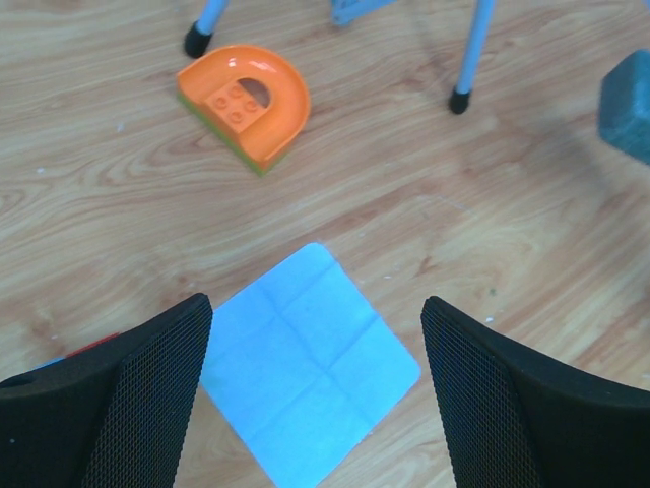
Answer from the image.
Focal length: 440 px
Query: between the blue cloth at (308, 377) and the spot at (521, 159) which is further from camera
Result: spot at (521, 159)
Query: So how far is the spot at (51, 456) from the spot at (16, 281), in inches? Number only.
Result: 10.8
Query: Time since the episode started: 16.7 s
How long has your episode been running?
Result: 16.7 seconds
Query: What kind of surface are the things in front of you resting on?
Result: They are resting on a surface with a light wood-grain look.
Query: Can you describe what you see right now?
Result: Between my two dark gripper fingers I see a creased light blue cloth lying flat, with an orange and green curved toy piece beyond it, blue legs with black tips at the top, and part of a teal object at the right edge.
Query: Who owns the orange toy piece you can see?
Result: I can't tell who owns it from the picture.
